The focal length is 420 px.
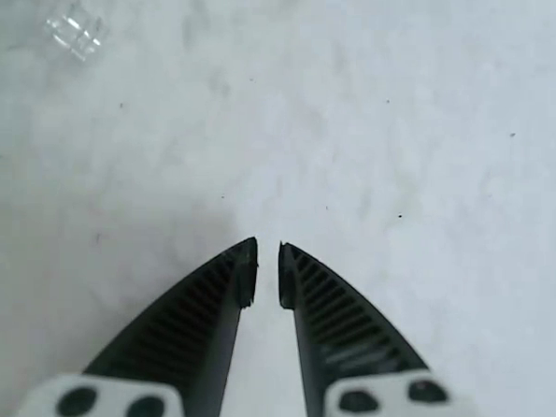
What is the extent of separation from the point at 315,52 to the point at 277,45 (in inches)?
0.72

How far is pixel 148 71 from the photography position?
17.7 cm

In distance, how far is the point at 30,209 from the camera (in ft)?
0.53

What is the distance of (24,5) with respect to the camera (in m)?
0.17

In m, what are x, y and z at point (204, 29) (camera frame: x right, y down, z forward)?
(-0.032, -0.078, 0.185)

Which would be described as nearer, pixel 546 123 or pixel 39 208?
pixel 39 208

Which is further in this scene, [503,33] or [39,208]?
[503,33]

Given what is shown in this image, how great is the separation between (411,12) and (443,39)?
0.070 ft

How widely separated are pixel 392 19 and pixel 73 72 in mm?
148

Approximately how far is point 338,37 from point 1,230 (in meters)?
0.16

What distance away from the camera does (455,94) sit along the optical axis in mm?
211

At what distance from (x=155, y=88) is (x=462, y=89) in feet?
0.49

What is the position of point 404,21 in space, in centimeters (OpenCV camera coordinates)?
(6.3, -9.3, 20.9)

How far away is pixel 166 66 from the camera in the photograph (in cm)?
17.9

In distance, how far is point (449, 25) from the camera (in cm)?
21.5

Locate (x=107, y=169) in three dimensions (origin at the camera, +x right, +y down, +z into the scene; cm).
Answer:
(-6.7, -1.5, 16.9)

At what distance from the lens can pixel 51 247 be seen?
0.16 meters

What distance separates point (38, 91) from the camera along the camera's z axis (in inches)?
6.57

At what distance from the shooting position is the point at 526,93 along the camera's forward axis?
22.1cm

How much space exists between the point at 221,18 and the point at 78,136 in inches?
3.12
